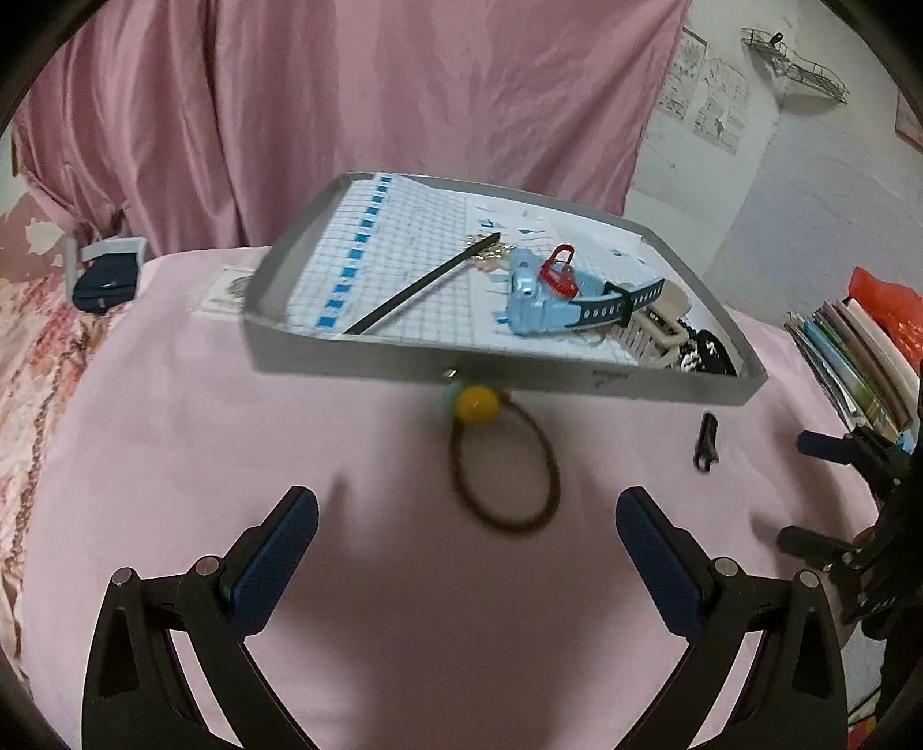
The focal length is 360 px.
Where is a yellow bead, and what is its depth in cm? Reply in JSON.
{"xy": [477, 403], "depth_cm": 14.6}
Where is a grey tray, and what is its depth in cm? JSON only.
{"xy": [502, 378], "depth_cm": 17.2}
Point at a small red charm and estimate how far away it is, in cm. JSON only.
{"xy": [558, 272], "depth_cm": 19.3}
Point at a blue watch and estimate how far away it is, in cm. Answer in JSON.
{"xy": [548, 302], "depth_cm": 18.2}
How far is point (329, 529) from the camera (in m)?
0.12
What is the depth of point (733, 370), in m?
0.22
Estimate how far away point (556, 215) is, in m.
0.34
